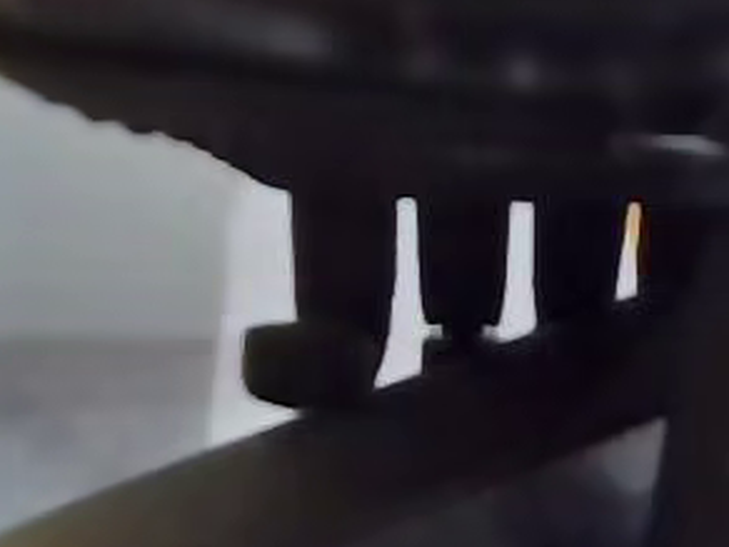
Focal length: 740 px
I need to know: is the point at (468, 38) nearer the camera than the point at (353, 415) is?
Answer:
yes
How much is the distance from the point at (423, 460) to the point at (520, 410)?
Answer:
1.4 cm
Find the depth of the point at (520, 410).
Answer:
9.2 cm
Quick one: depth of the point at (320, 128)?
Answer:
5.7 cm
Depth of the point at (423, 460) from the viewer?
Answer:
9.0 cm
